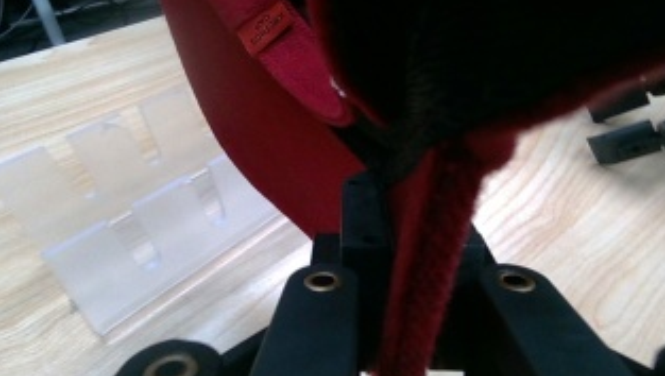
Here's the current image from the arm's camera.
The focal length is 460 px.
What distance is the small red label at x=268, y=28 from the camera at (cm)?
15.2 cm
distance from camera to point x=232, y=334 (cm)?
27.5 cm
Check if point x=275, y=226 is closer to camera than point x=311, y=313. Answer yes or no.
No
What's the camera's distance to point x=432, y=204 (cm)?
6.3 cm
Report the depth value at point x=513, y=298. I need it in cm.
7.0 cm
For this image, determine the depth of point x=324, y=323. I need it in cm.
6.4 cm
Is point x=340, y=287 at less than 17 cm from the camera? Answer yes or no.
Yes
